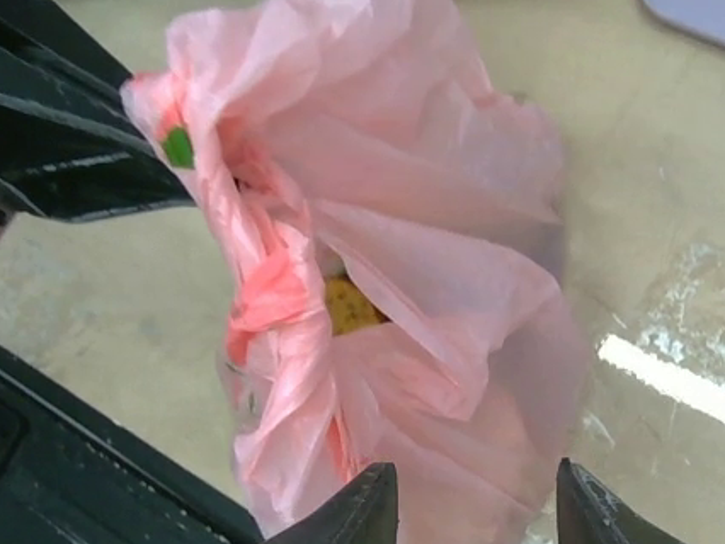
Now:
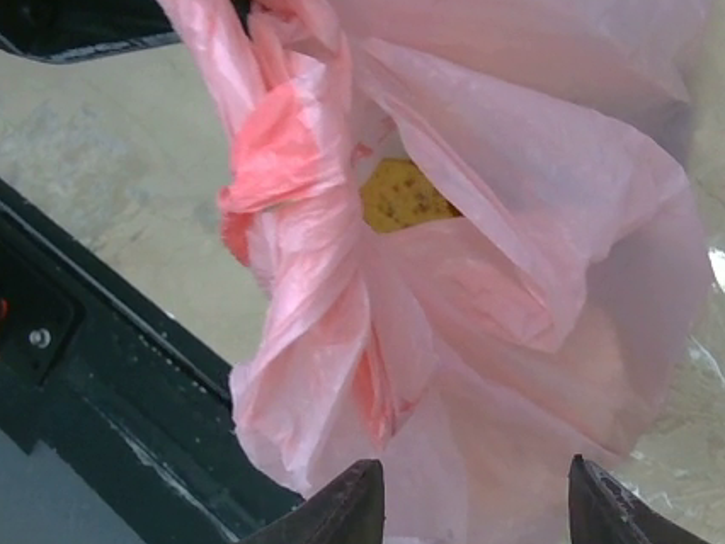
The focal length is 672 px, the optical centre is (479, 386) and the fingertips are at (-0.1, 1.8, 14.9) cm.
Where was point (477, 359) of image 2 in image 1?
[411, 433]
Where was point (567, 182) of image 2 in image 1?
[468, 293]
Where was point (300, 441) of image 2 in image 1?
[285, 488]
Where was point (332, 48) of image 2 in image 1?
[296, 210]
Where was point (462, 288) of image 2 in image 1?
[393, 376]
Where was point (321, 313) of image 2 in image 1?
[307, 395]
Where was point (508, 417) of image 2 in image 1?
[437, 479]
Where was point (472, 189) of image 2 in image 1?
[398, 302]
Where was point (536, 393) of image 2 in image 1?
[459, 458]
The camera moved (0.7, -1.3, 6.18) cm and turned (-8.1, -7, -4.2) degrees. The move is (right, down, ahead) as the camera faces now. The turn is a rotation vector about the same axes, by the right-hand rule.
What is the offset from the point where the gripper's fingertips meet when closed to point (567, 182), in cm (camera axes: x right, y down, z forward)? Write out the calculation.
In image 1: (468, 293)
Lens distortion: small, but there's too little parallax to triangulate reliably
Depth by eye ≈ 19.4 cm
Right of the camera = (x − centre x) × depth / focal length = (567 − 479) × 19.4 / 672 = 2.5 cm
Down from the camera = (y − centre y) × depth / focal length = (182 − 386) × 19.4 / 672 = -5.9 cm
From the fingertips = (right, down, depth) − fingertips = (2.5, -5.9, 19.4) − (-0.1, 1.8, 14.9) = (2.6, -7.7, 4.5) cm
Would the fingertips close on that exact spot? no
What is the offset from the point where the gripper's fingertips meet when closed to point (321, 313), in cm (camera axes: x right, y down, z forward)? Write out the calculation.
In image 1: (307, 395)
Lens distortion: small
With the camera's turn undone = (307, 395) rotated by (8.1, 7, 4.2) degrees = (394, 291)
Shift in x = 394 − 321 = 73 px
Pixels from centre = 394 − 479 = -85 px
Depth = (focal length × move right − pixels from centre × move ahead) / shift = (672 × 0.7 − (-85) × 6.18) / 73 = (470.4 − (-525.3)) / 73 = 995.7 / 73 = 13.6 cm
Right of the camera = (x − centre x) × depth / focal length = (321 − 479) × 13.6 / 672 = -3.2 cm
Down from the camera = (y − centre y) × depth / focal length = (313 − 386) × 13.6 / 672 = -1.5 cm
From the fingertips = (right, down, depth) − fingertips = (-3.2, -1.5, 13.6) − (-0.1, 1.8, 14.9) = (-3.1, -3.3, -1.3) cm
Would the fingertips close on that exact spot? no
